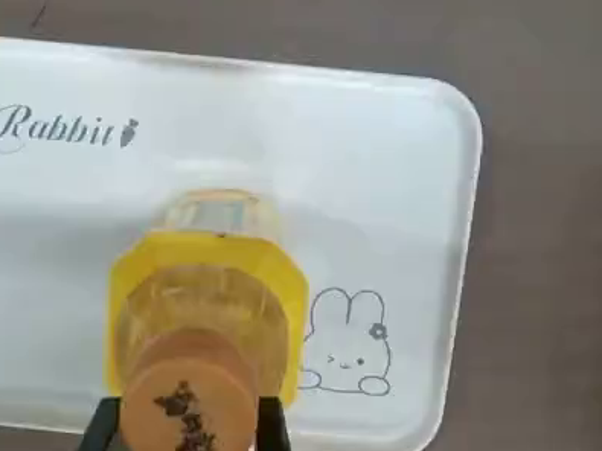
[request] What's the planar correction from the current tool axis to the white square tray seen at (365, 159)? Roughly is fine.
[reply] 0.09 meters to the right, then 0.07 meters up
[request] What distance along the pointing axis separates the jaws from the white square tray? Roughly is fine.
[reply] roughly 0.18 meters
